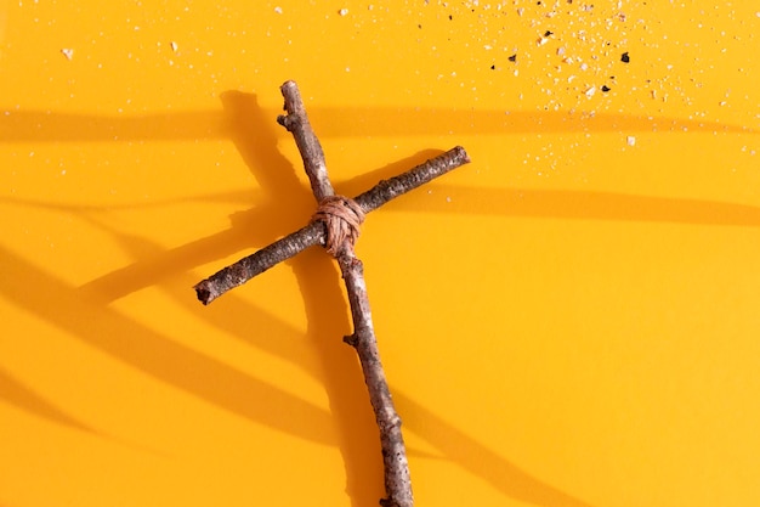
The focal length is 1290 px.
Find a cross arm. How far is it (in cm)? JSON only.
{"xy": [318, 226], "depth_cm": 45.6}
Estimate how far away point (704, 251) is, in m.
0.484
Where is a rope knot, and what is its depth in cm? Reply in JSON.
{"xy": [340, 223], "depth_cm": 45.5}
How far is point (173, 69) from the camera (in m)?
0.490
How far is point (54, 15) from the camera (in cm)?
49.3
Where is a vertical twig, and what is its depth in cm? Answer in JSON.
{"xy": [340, 246], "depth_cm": 45.8}
